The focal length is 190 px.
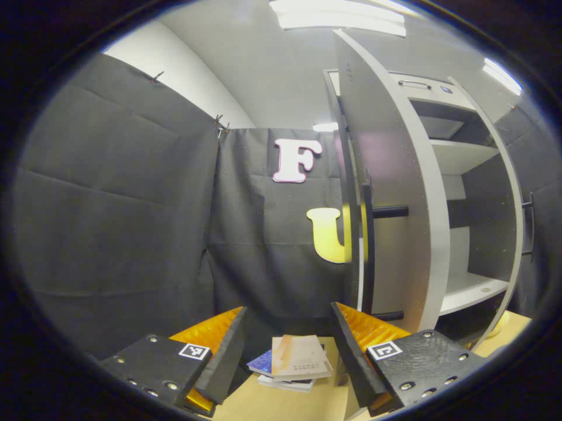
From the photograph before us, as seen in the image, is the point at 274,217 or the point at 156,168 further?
the point at 274,217

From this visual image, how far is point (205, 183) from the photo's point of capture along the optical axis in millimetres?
952

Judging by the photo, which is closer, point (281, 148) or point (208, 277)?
point (208, 277)

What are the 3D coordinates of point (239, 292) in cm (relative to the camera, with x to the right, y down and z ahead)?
(-20.4, 45.5, 81.8)

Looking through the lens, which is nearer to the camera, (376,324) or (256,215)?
(376,324)

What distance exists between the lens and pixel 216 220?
926 mm

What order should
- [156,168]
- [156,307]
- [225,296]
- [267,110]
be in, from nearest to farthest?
[156,307], [156,168], [225,296], [267,110]

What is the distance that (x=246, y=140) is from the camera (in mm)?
1118

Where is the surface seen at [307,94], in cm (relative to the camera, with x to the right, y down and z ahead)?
(34.8, -184.1, 211.8)

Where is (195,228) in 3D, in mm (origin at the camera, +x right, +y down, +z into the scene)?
(-408, 98, 826)

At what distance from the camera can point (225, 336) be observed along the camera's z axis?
3.52 inches

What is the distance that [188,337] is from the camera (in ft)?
0.271

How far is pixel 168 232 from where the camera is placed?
669 millimetres

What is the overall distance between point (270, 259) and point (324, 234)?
0.287m

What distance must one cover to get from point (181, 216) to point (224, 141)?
2.110ft

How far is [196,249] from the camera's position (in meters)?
0.803

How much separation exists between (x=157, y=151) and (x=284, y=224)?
730 millimetres

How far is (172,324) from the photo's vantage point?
524 mm

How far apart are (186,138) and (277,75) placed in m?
1.836

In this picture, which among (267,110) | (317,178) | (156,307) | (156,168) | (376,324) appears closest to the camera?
(376,324)

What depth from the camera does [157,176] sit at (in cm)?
64.9

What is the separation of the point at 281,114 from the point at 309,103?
20.09 inches

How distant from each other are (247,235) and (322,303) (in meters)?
0.535
